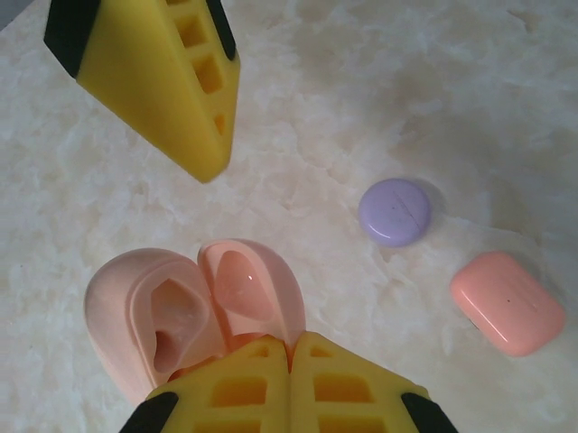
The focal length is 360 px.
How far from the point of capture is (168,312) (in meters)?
0.077

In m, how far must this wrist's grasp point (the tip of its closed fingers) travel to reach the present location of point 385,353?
0.165

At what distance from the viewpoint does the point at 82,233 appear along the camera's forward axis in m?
0.335

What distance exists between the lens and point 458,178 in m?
0.257

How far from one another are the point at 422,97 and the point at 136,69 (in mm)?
246

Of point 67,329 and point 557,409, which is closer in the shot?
point 557,409

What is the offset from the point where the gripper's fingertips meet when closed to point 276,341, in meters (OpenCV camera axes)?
(-0.004, -0.006, -0.008)

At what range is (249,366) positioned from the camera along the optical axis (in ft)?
0.242

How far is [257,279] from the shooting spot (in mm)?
80

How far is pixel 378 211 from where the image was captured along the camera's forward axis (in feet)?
0.807

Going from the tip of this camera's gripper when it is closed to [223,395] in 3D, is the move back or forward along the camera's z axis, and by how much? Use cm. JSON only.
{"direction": "back", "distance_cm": 2.3}

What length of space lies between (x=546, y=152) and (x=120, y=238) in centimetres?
34.8

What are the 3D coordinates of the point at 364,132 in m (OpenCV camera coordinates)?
(0.061, -0.072, 0.288)

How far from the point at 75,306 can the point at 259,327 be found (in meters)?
0.297

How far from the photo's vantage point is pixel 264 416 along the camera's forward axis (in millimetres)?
57

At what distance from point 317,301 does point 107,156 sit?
25.8cm

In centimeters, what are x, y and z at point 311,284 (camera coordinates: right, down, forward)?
(1.6, 4.8, 26.3)

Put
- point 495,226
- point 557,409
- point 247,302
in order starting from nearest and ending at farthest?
point 247,302 → point 557,409 → point 495,226

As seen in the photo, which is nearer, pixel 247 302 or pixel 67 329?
pixel 247 302

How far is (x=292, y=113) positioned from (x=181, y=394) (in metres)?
0.279

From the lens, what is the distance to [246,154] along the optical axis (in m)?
0.312

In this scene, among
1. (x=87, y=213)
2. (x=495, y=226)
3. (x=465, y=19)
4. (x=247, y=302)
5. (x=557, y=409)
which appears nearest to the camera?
(x=247, y=302)

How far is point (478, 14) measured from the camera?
0.292 m

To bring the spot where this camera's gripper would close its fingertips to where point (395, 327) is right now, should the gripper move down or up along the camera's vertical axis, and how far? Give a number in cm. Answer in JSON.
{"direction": "down", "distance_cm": 3.8}

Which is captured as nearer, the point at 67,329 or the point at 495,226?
the point at 495,226

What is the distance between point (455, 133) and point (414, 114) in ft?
0.115

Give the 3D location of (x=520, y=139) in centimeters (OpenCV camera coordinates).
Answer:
(16.7, -5.8, 25.3)
